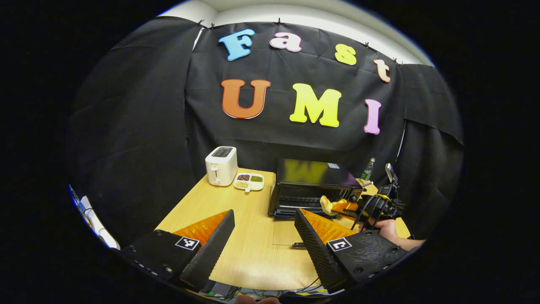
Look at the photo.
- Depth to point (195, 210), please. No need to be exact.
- ~43 centimetres.
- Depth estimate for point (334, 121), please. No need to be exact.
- ~78 centimetres.
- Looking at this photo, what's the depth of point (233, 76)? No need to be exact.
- ~68 centimetres.
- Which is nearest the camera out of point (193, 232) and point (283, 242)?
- Point (193, 232).
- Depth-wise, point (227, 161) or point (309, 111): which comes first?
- Point (227, 161).
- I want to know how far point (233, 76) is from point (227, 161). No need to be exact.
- ~60 centimetres.
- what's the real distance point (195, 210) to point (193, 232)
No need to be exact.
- ~44 centimetres.
